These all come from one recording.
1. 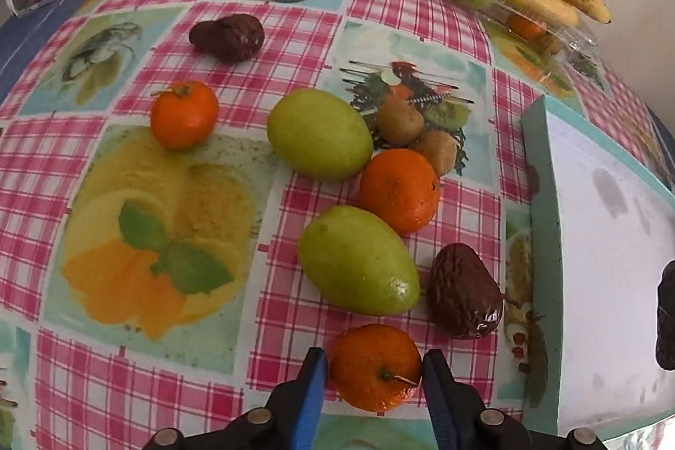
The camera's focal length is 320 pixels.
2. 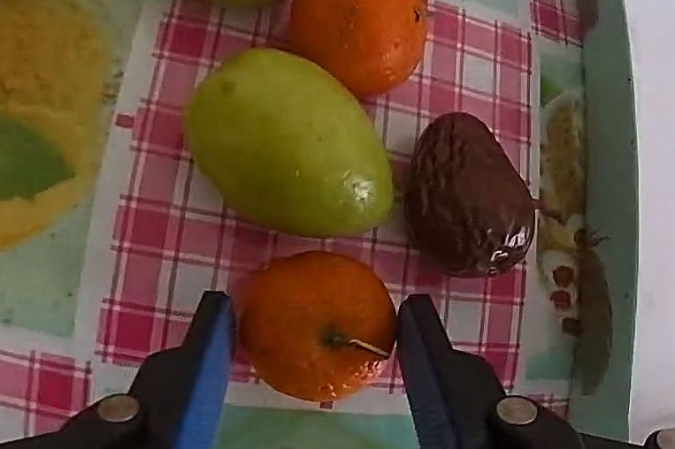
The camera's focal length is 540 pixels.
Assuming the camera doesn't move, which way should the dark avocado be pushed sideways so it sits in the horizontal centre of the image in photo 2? Left
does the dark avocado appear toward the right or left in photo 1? Right
